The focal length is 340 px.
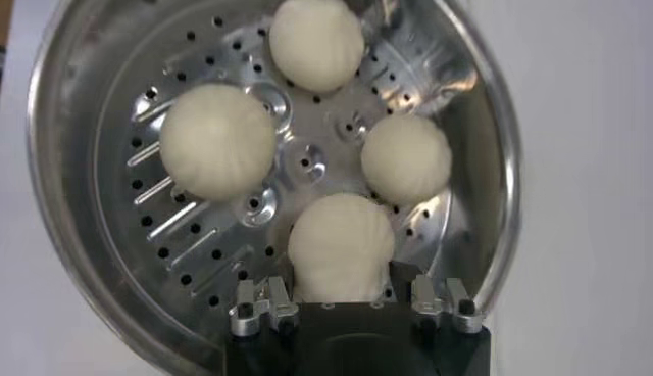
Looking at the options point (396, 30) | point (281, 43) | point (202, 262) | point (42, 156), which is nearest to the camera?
point (42, 156)

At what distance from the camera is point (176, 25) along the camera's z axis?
0.787 feet

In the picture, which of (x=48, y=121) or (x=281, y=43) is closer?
(x=48, y=121)

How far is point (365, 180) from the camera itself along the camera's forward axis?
0.913 feet

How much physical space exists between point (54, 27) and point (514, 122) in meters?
0.285

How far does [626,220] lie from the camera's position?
0.369 meters

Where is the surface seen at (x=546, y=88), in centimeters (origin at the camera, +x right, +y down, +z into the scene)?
(27.4, -13.3, 41.9)

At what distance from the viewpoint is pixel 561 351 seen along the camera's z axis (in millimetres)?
362

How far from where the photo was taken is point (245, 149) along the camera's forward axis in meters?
0.206

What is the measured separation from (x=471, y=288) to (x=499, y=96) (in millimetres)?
147

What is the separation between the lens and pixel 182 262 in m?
0.222

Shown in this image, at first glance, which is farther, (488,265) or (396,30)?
(396,30)

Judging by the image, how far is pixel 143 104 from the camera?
0.229 metres

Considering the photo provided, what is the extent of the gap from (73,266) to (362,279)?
0.162 m

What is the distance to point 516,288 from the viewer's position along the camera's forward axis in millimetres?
359

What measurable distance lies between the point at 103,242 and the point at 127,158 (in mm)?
58

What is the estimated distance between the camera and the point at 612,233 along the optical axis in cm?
37.3

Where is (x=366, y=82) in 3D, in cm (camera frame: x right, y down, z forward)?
(3.3, -9.8, 29.4)

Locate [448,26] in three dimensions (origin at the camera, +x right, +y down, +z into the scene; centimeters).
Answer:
(9.3, -13.1, 26.0)

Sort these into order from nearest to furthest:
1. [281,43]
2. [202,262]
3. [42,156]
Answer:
[42,156]
[202,262]
[281,43]

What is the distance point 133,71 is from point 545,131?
17.24 inches

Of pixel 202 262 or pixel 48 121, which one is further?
pixel 202 262

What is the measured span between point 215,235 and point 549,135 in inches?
15.84
